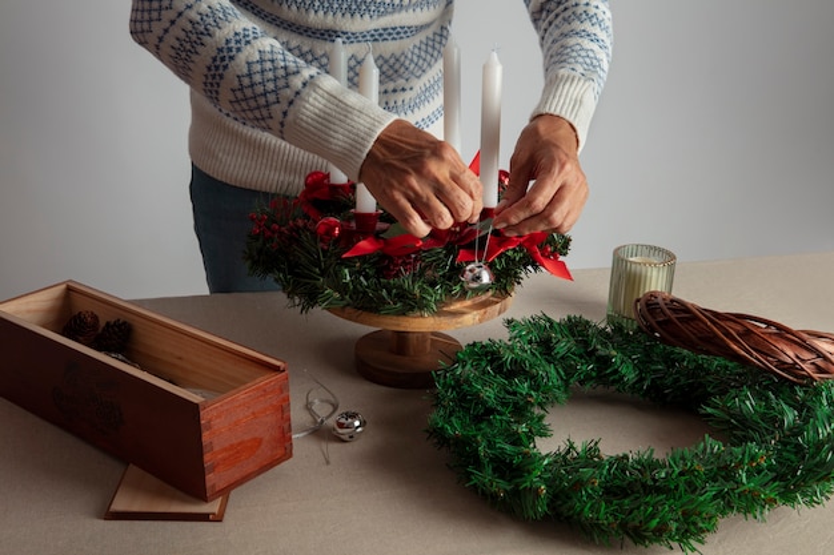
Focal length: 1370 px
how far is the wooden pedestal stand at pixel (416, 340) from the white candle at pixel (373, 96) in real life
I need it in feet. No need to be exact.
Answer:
1 foot
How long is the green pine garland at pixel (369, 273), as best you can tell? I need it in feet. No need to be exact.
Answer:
1 foot
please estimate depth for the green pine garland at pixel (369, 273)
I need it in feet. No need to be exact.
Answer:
5 feet
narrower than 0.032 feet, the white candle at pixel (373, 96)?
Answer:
Nope
